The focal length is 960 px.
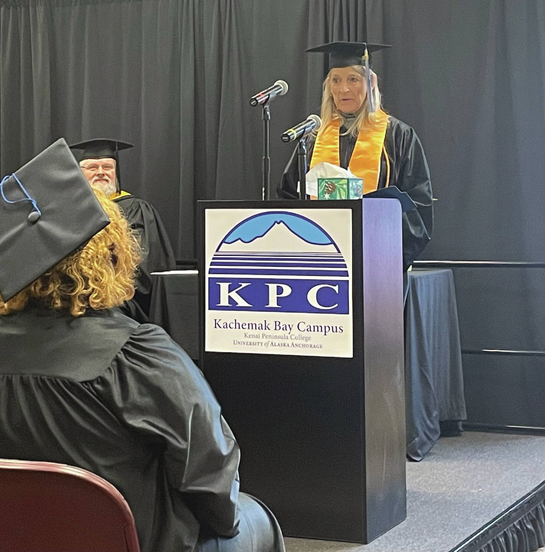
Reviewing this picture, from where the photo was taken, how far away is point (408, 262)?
4.16 m

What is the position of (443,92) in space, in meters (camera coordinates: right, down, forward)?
(0.91, -0.98, 5.13)

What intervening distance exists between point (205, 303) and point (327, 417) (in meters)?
0.52

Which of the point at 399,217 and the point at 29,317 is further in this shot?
the point at 399,217

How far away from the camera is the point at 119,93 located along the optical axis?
604 cm

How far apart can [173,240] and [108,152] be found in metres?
0.69

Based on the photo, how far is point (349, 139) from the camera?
14.1 ft

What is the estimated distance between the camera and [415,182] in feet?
14.2

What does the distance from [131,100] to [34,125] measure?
71 cm

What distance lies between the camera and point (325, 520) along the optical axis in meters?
2.98

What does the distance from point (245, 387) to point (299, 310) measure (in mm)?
334

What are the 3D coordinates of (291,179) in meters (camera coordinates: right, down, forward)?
(0.09, -0.44, 4.35)

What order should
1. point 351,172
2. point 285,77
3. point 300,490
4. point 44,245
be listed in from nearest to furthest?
point 44,245 < point 300,490 < point 351,172 < point 285,77

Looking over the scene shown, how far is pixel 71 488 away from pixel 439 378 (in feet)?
10.9

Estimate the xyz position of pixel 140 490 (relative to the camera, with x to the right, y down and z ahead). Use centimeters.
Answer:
(-25, 41, 184)

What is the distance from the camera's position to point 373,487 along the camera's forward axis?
2.96 m

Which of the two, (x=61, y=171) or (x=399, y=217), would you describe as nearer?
(x=61, y=171)

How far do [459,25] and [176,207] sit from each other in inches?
78.6

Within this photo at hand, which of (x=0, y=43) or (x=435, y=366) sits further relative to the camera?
(x=0, y=43)

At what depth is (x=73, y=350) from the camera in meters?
1.81

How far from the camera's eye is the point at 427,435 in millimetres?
4371

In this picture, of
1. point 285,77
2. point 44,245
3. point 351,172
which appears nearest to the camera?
point 44,245

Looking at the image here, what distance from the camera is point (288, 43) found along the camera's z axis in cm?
549
